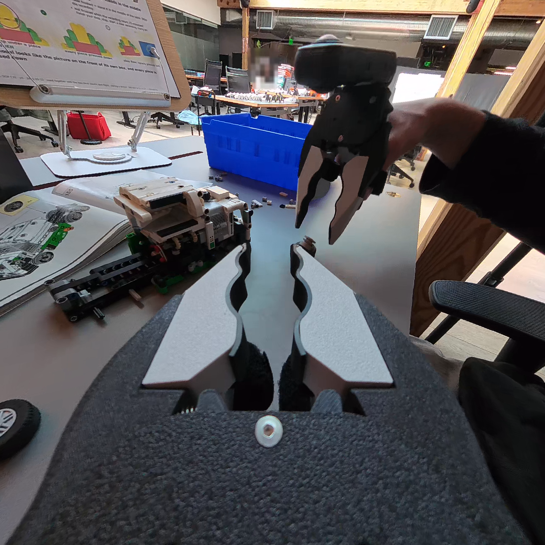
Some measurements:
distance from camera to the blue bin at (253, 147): 47.7 cm
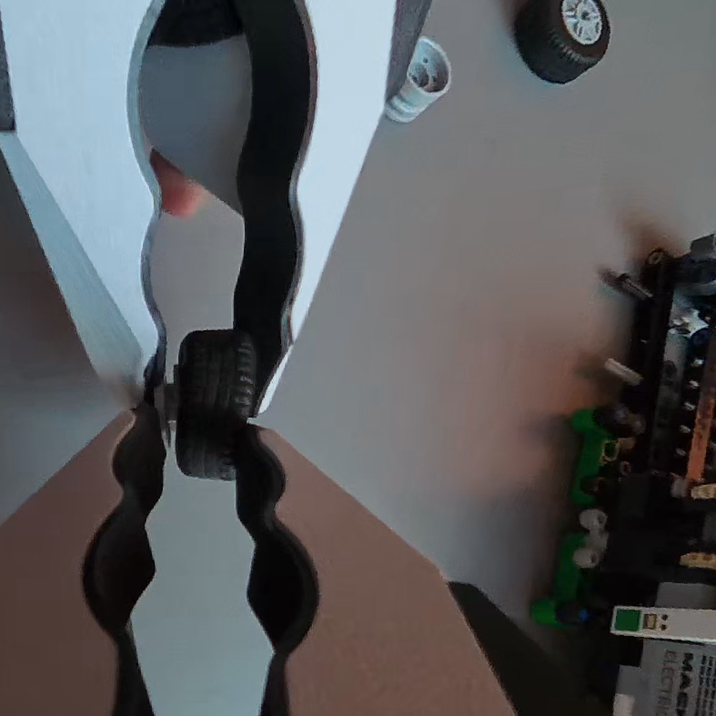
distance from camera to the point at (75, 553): 8.9 cm
